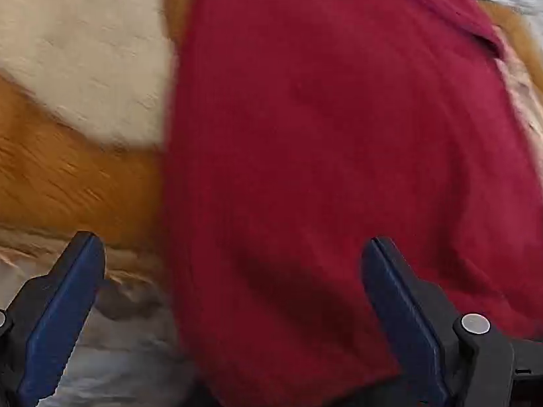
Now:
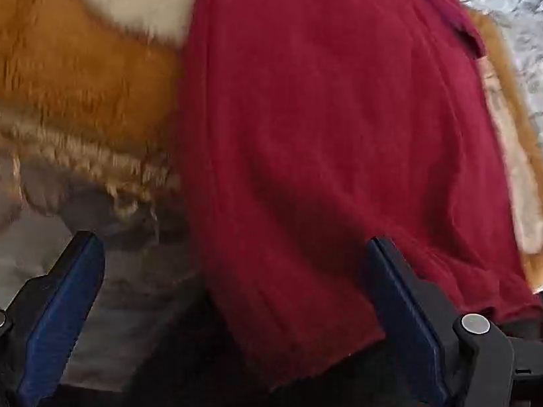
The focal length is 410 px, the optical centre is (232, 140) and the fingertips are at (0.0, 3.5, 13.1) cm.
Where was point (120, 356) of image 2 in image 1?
[158, 399]
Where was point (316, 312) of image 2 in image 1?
[291, 372]
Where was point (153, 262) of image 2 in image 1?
[168, 328]
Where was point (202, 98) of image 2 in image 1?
[181, 196]
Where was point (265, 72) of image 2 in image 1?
[248, 155]
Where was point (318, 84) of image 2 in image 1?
[305, 150]
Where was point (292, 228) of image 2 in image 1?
[271, 295]
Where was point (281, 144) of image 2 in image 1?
[259, 222]
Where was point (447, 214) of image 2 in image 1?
[454, 247]
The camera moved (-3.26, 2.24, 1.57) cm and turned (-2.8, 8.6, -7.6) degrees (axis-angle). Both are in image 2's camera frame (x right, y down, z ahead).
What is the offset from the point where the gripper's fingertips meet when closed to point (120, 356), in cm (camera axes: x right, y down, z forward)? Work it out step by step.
Same point in image 1: (158, 399)
Lens distortion: too large to triangulate
Depth by eye ≈ 16.5 cm
Right of the camera ≈ -5.1 cm
Down from the camera ≈ 10.0 cm
Offset = (right, down, depth) − fingertips = (-5.1, 10.0, 16.5) − (0.0, 3.5, 13.1) = (-5.1, 6.5, 3.4) cm
Is that point where the fingertips would close? no
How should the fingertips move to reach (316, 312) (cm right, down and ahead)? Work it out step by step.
Same point in image 1: (291, 372)
Lens distortion: large, but it mostly cancels out here
With the camera's turn undone = (291, 372) rotated by (2.8, -8.6, 7.6) degrees = (200, 347)
Shift in x = 200 − 316 = -116 px
Pixels from centre = 200 − 232 = -32 px
Depth = (focal length × move right − pixels from centre × move ahead) / shift = (410 × (-3.26) − (-32) × 1.57) / (-116) = (-1336.6 − (-50.24)) / (-116) = -1286.36 / (-116) = 11.1 cm
Right of the camera ≈ 2.5 cm
Down from the camera ≈ 5.1 cm
Offset = (right, down, depth) − fingertips = (2.5, 5.1, 11.1) − (0.0, 3.5, 13.1) = (2.5, 1.6, -2.0) cm
Is that point where the fingertips would close? maybe
